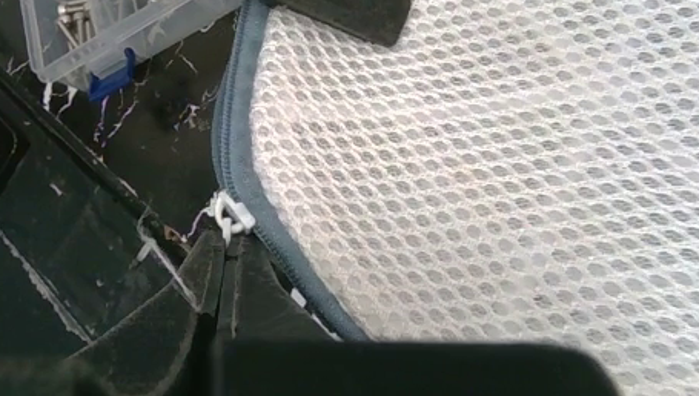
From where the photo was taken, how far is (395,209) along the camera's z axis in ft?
0.458

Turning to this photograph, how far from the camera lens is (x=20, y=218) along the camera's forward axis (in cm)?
37.1

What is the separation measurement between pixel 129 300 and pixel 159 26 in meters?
0.142

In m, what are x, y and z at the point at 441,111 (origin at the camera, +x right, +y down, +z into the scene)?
(0.019, -0.019, 0.147)

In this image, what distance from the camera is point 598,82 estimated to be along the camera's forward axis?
14.3cm

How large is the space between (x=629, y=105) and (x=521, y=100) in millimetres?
20

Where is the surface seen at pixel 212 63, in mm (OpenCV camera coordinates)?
(-71, -70, 338)

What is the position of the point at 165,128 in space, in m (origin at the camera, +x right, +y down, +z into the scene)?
(-0.098, -0.037, 0.343)

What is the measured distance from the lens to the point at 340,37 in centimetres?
16.0

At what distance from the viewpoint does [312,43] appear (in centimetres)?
15.8

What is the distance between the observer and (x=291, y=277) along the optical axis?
13.5cm

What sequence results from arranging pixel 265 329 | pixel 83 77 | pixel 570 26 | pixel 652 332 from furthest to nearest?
pixel 83 77 > pixel 570 26 > pixel 652 332 > pixel 265 329

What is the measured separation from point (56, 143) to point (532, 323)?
0.323 meters

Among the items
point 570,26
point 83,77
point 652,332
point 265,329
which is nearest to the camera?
point 265,329

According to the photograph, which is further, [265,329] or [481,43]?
[481,43]

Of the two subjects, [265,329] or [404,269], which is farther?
[404,269]

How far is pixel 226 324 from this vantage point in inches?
3.57

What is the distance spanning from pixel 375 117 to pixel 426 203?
0.91 inches

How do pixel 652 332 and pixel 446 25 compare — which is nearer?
pixel 652 332

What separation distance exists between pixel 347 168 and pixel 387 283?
0.026 meters

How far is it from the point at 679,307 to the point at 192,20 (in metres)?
0.273

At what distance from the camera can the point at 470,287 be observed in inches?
5.22

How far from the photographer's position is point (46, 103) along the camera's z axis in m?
0.376
